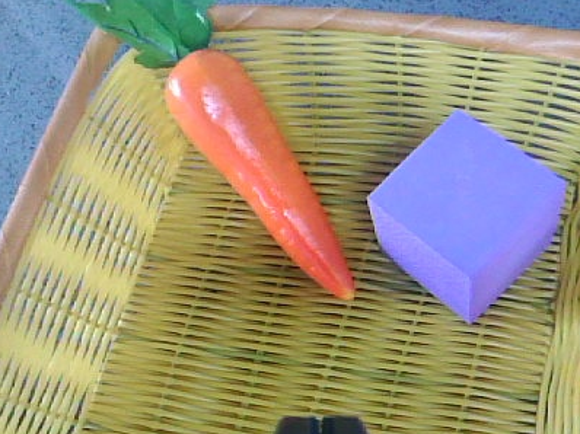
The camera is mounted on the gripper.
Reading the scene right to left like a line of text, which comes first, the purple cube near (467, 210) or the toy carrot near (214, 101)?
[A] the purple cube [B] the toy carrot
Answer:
[A]
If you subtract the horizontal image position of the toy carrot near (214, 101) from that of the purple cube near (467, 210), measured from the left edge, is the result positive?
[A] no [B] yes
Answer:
[B]
